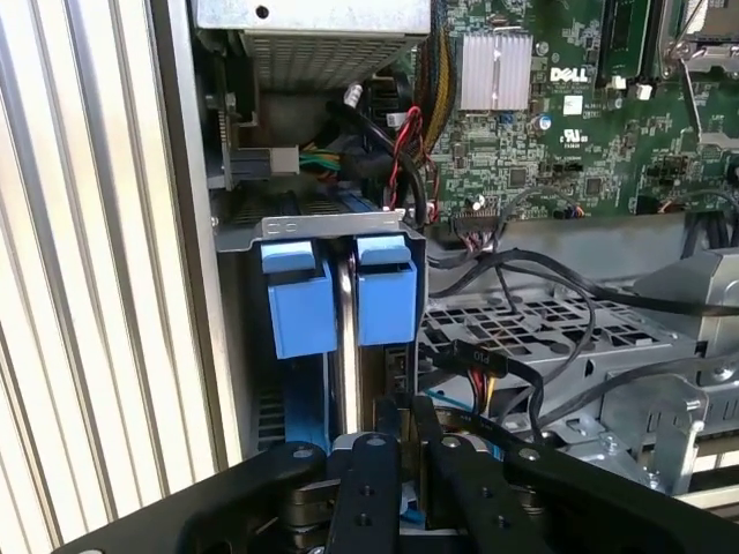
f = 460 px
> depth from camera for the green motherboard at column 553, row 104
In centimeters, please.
29.0 centimetres
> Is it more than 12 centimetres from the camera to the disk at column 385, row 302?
Yep
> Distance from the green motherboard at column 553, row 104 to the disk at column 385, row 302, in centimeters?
21.1 centimetres
